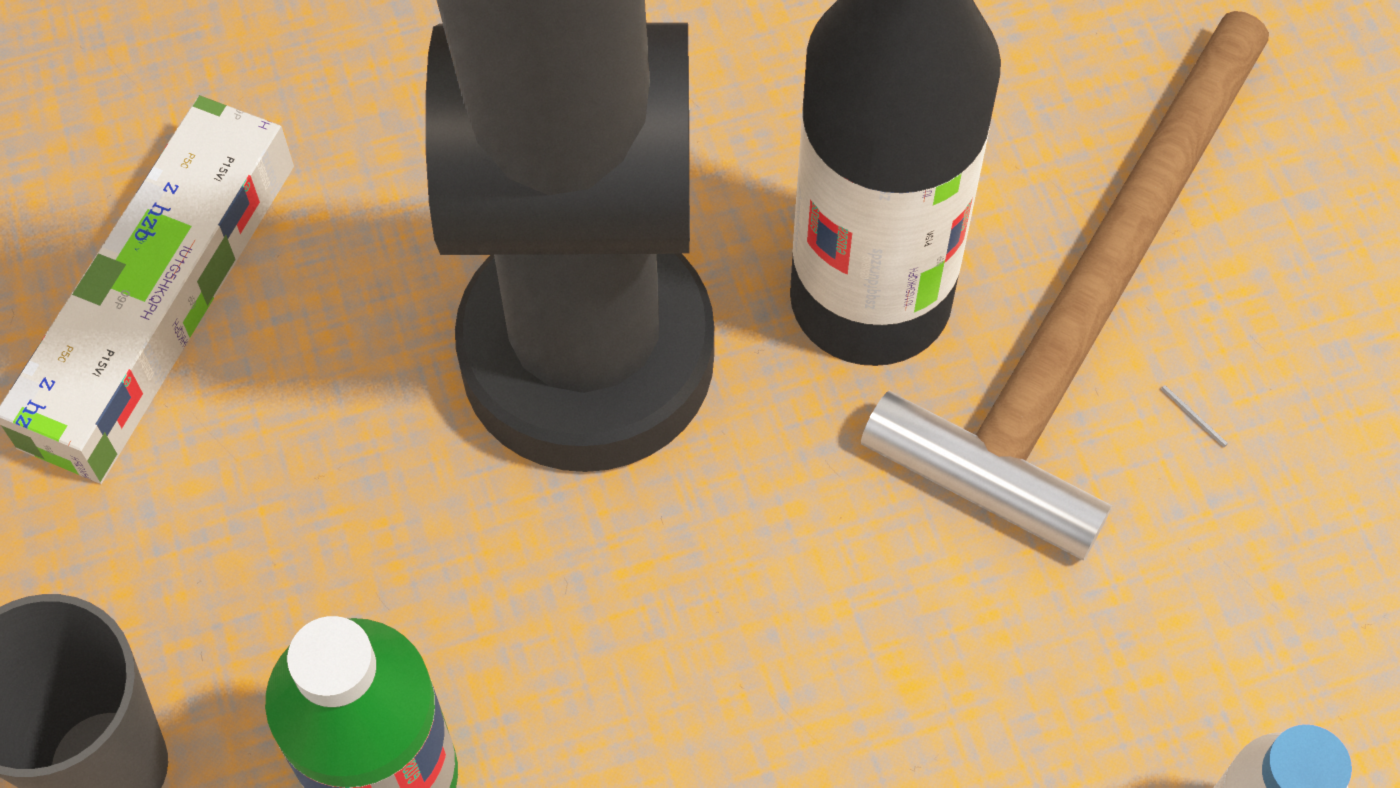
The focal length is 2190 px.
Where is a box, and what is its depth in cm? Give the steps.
Pixel: (146, 290)
Opposite edges: (42, 459), (250, 115)
Apparent size = √((250 - 42)² + (459 - 115)²) = 402 px
Real size ≈ 18.5 cm
Distance from the camera = focal length · real size / apparent size = 2190 · 18.5 / 402 = 100.8 cm
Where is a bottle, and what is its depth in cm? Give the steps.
Pixel: (358, 709)
Opposite edges: (265, 702), (438, 702)
Apparent size = 438 - 265 = 173 px
Real size ≈ 6.4 cm
Distance from the camera = focal length · real size / apparent size = 2190 · 6.4 / 173 = 81.0 cm
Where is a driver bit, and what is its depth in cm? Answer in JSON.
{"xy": [1194, 416], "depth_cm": 98.7}
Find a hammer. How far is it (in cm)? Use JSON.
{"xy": [1073, 324], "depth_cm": 98.2}
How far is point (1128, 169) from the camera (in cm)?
104.8
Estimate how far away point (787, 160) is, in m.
1.051
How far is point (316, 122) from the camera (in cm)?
106.2
